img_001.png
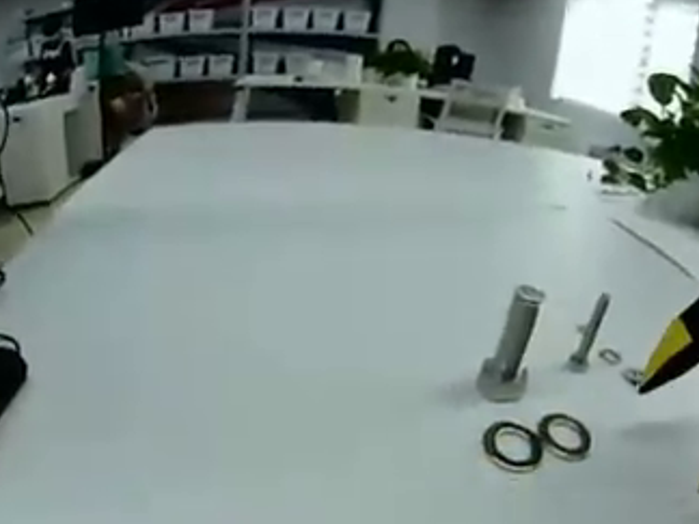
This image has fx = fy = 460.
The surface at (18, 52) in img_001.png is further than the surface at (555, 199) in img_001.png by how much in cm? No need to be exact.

318 centimetres

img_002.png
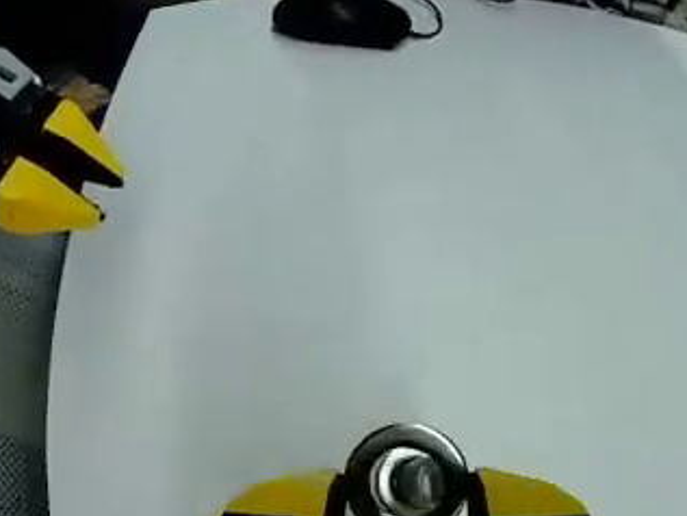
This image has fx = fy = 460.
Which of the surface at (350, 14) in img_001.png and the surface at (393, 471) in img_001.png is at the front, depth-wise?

the surface at (393, 471) in img_001.png

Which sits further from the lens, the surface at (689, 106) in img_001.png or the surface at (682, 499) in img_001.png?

the surface at (689, 106) in img_001.png

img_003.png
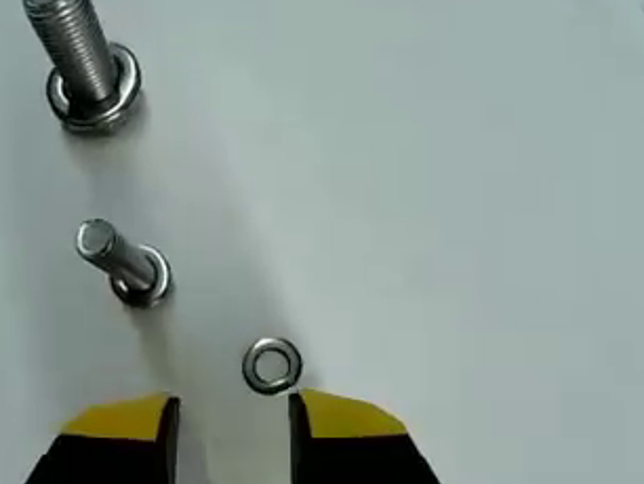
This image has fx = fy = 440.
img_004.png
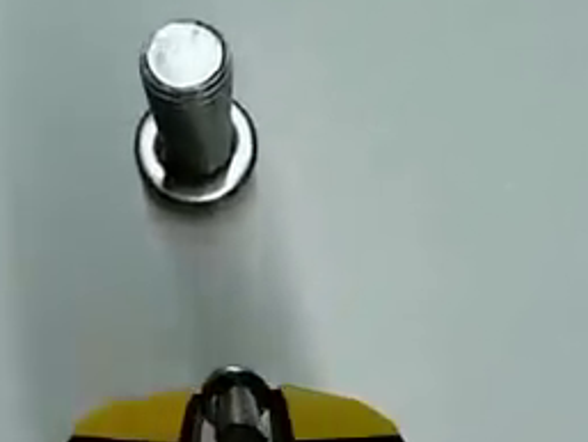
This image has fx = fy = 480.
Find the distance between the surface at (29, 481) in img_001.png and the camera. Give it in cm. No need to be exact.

17 centimetres

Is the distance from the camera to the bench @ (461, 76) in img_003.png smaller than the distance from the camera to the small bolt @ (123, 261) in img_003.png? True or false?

false

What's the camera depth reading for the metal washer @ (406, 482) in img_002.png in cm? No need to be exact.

12 centimetres

